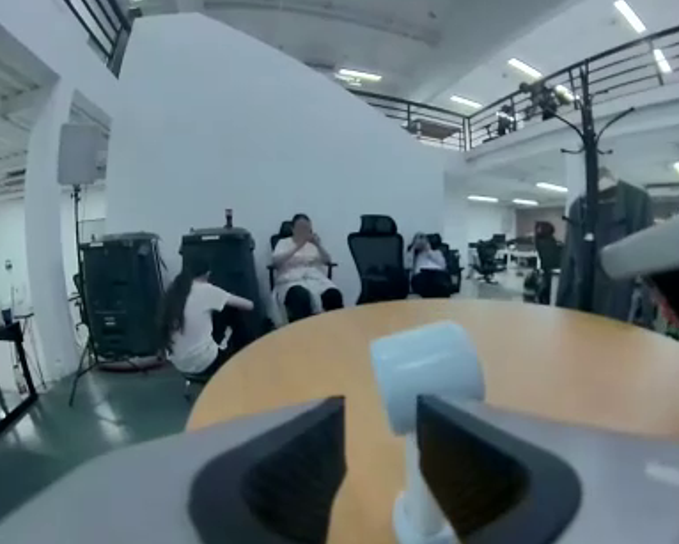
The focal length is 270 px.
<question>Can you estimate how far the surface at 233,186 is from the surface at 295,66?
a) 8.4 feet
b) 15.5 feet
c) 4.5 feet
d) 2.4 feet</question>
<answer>c)</answer>
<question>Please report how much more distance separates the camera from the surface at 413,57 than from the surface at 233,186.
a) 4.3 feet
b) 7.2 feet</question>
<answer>b)</answer>
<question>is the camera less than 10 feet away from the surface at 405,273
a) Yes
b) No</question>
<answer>a)</answer>
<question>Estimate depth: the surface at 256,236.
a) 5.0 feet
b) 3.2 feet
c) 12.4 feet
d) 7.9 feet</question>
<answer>d)</answer>
